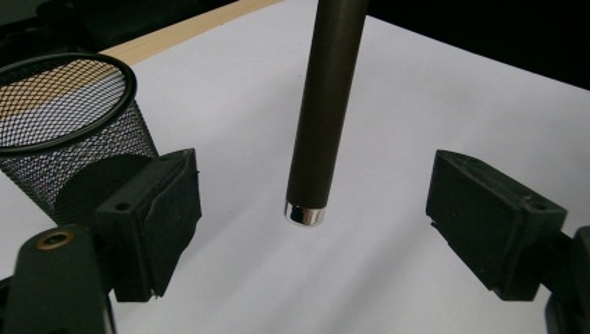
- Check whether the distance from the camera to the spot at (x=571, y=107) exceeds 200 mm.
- yes
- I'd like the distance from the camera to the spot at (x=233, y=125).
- About 299 mm from the camera.
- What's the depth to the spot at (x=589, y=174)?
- The camera is 281 mm from the spot at (x=589, y=174).
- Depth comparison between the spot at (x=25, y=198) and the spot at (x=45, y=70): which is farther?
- The spot at (x=25, y=198) is more distant.
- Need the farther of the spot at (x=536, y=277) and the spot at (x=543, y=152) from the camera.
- It would be the spot at (x=543, y=152).
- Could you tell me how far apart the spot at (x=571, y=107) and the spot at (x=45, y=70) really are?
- My estimate is 505 mm.
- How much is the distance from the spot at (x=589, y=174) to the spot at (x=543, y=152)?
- It's about 40 mm.
